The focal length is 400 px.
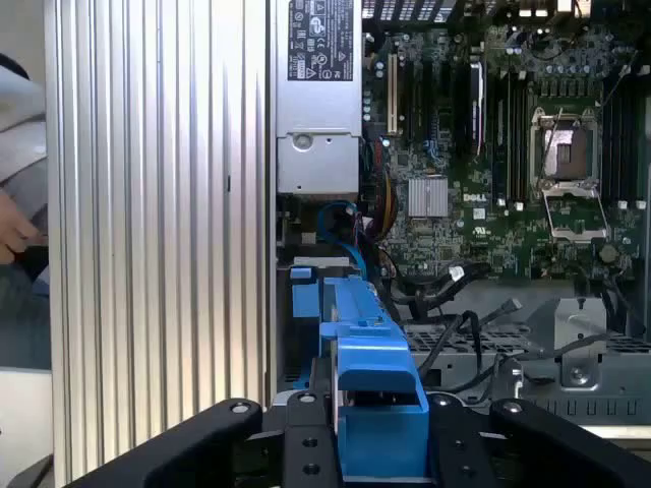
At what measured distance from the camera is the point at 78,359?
491mm

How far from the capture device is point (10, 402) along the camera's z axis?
593 mm

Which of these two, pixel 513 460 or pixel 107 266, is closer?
pixel 513 460

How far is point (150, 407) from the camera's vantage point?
0.490 metres

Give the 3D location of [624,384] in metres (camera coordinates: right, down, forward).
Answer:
(0.282, 0.129, 0.376)

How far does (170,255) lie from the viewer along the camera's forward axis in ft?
1.586

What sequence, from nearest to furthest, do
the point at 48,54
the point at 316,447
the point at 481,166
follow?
the point at 316,447, the point at 481,166, the point at 48,54

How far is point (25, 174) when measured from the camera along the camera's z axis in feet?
2.081

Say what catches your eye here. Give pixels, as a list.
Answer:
- loose cables [448, 295]

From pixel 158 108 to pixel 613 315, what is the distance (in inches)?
23.15

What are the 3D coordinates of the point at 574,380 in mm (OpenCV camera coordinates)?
(235, 125, 377)

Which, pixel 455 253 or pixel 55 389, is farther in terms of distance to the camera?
pixel 55 389

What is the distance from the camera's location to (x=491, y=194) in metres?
0.449

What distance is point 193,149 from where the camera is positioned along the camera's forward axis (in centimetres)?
48.0

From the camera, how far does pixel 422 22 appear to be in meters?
0.433

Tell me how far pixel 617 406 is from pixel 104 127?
626 millimetres

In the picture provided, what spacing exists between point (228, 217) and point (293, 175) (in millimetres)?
196

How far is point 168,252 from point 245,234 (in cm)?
9.6
